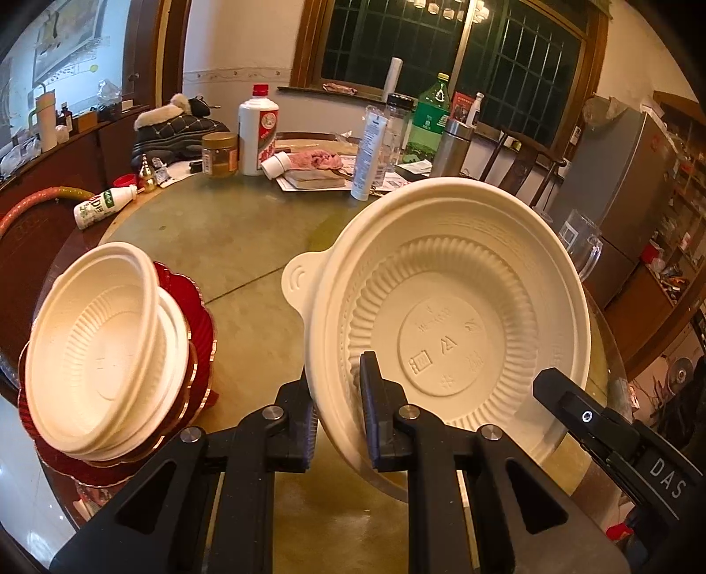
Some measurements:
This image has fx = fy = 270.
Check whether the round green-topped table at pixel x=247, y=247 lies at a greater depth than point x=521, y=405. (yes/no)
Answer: yes
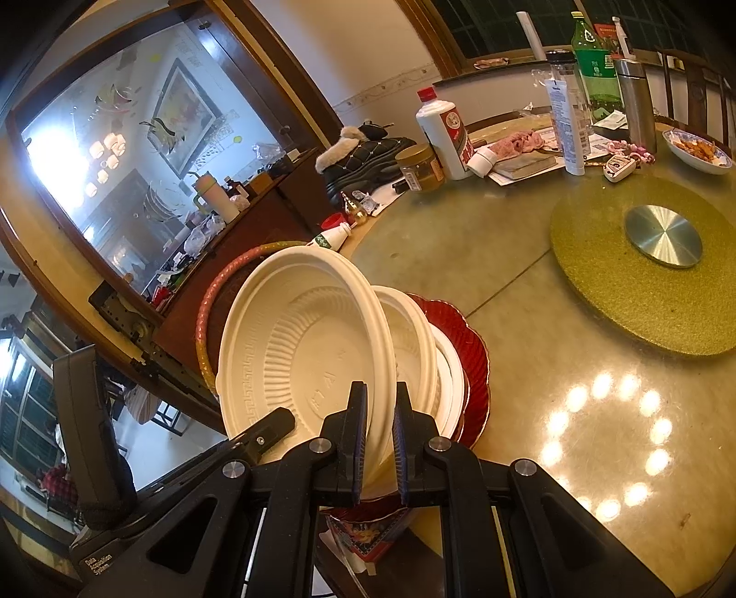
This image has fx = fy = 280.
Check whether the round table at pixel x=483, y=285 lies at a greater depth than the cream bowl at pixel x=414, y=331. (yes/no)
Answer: yes
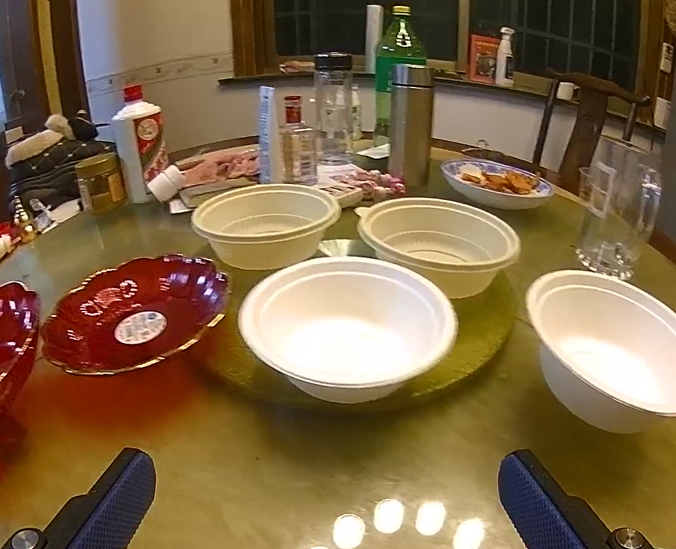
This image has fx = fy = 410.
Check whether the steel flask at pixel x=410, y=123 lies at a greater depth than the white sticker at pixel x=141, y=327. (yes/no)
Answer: yes
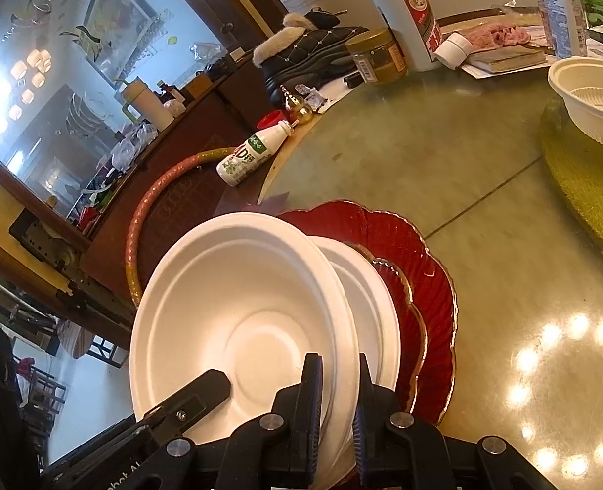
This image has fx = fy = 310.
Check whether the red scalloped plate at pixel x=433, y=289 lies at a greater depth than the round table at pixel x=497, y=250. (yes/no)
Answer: no
